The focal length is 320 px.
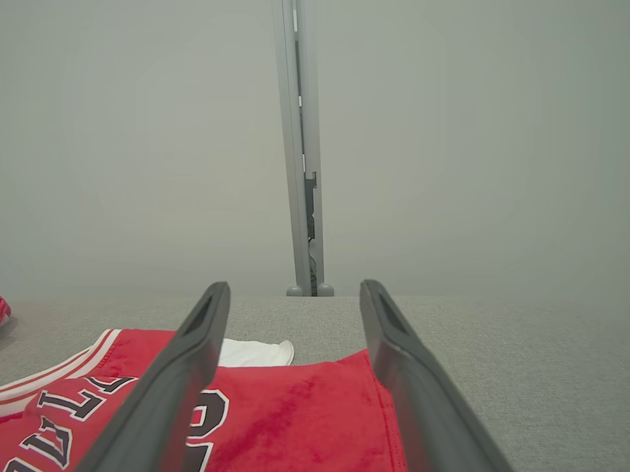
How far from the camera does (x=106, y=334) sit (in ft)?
1.04

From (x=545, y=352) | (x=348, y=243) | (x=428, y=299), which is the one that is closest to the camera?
(x=545, y=352)

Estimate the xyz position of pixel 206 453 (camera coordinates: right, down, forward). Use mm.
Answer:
(-67, 135, 185)

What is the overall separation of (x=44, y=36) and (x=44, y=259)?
1.684 ft

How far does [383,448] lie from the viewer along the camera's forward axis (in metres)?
0.21

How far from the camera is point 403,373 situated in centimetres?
7.3

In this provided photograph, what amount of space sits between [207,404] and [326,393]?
0.312ft

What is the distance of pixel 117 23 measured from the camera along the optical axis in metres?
0.61

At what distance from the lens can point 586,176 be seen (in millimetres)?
652

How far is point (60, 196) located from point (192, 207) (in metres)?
0.33

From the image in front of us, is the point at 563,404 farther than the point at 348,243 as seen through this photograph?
No

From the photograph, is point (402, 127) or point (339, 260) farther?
point (339, 260)

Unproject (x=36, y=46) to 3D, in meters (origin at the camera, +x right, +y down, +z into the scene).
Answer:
(-0.567, -0.388, 0.629)

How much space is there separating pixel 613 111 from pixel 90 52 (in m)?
0.99

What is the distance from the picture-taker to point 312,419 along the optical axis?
231 mm

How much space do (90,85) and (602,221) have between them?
42.20 inches

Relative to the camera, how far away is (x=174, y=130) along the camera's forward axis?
66.9cm

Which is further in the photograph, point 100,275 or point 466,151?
point 100,275

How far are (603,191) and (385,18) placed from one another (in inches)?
20.77

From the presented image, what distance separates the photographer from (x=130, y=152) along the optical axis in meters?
0.69

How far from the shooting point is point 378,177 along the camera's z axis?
0.68 meters

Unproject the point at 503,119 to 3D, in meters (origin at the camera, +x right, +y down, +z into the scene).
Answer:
(0.345, -0.213, 0.633)

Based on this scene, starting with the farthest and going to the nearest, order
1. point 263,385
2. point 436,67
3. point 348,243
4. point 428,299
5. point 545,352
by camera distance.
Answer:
point 348,243, point 436,67, point 428,299, point 545,352, point 263,385
